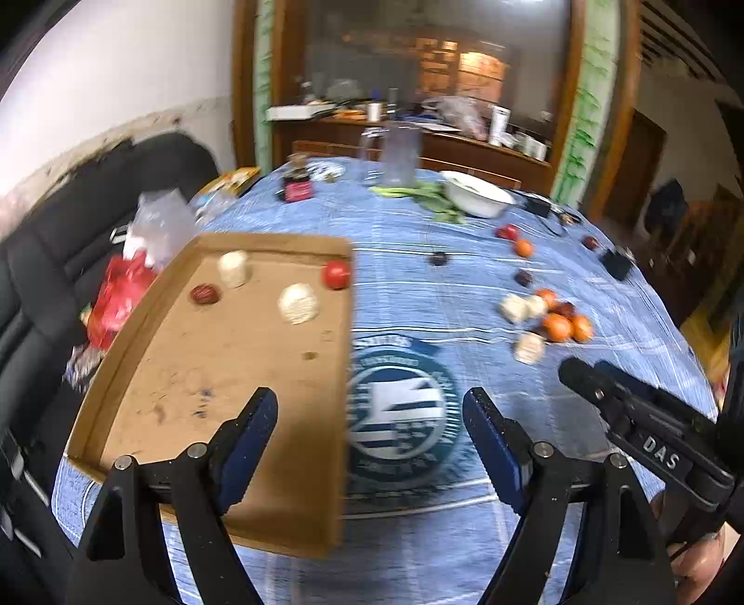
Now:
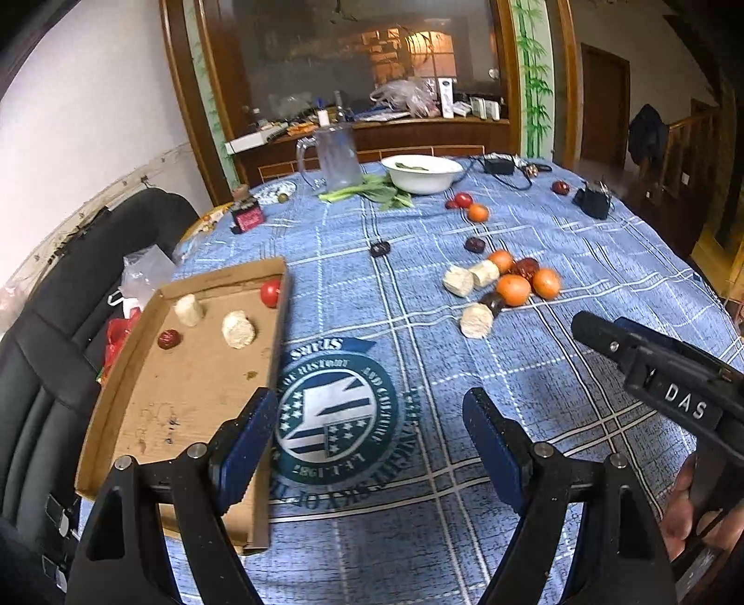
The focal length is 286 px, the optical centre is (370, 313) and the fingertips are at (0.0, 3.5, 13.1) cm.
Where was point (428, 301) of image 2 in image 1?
[485, 320]
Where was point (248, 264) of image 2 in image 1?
[307, 236]
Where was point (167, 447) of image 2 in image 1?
[196, 422]
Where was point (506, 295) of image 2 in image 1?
[552, 331]
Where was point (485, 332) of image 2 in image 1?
[535, 359]
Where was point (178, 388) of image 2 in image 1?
[214, 354]
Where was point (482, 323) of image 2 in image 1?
[536, 352]
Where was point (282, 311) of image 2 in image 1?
[346, 295]
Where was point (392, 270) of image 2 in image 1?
[451, 282]
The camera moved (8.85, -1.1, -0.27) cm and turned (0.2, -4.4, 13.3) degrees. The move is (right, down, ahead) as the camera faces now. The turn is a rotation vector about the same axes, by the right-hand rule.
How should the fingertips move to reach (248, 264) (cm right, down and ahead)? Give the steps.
Same point in image 1: (307, 236)
Lens distortion: too large to triangulate
Depth by eye ≈ 32.9 cm
Right of the camera ≈ -15.2 cm
Down from the camera ≈ -6.1 cm
From the fingertips = (right, down, depth) - fingertips = (-15.2, -6.1, 32.9) - (0.0, 3.5, 13.1) = (-15.2, -9.6, 19.8) cm
Would closing now pinch that exact spot? no
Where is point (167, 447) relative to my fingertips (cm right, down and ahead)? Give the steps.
Same point in image 1: (196, 422)
Lens distortion: too large to triangulate
Depth by eye ≈ 19.1 cm
Right of the camera ≈ -18.6 cm
Down from the camera ≈ 12.3 cm
From the fingertips = (right, down, depth) - fingertips = (-18.6, 12.3, 19.1) - (0.0, 3.5, 13.1) = (-18.6, 8.8, 6.0) cm
Would closing now pinch that exact spot? no
